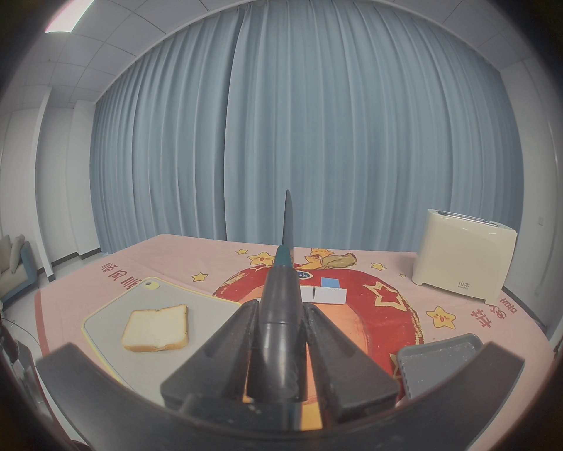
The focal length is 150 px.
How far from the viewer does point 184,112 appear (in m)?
0.910

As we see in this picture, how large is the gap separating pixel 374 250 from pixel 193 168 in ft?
4.487

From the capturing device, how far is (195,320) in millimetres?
189

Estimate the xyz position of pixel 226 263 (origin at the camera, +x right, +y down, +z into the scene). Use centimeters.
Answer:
(-14.2, 9.9, 37.7)

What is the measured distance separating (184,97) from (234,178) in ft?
2.835

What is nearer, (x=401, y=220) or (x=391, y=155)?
(x=391, y=155)

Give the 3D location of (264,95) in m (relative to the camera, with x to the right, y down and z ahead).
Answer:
(-0.108, -0.839, 0.798)

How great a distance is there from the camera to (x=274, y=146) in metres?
0.917

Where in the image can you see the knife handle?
(281,317)

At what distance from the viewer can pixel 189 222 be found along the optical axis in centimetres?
112.7

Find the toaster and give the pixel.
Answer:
(462, 255)

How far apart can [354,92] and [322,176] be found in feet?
1.900

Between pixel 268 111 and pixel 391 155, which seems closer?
pixel 391 155

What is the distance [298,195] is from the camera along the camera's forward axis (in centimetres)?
92.1

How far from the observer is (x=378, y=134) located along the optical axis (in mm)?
752

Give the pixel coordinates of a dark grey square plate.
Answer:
(437, 359)

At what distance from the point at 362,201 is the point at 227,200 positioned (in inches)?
33.92

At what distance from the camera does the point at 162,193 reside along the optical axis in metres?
1.097

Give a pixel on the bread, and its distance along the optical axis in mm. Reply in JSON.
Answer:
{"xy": [156, 328], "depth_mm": 150}

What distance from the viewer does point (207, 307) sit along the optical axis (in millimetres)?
218

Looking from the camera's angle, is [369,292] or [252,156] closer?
[369,292]
